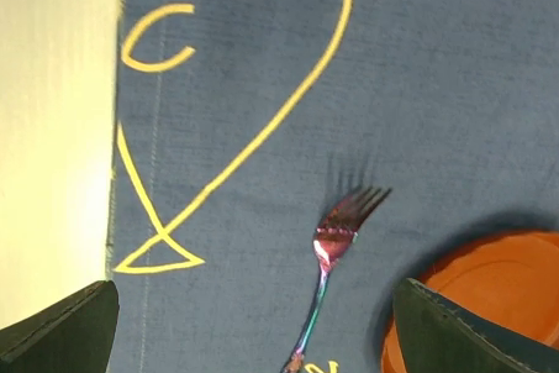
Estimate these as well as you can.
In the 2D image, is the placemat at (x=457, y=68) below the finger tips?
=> No.
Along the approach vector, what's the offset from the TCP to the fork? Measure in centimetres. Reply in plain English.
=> 10.7 centimeters ahead.
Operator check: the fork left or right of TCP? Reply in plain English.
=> Right, judging by the image.
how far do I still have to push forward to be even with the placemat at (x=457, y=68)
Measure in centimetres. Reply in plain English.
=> 15.3 centimeters along the approach axis.
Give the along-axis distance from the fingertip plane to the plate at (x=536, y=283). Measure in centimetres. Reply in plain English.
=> 11.6 centimeters along the approach axis.
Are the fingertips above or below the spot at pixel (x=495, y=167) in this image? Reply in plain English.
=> The fingertips appear below the spot at pixel (x=495, y=167) in the image.
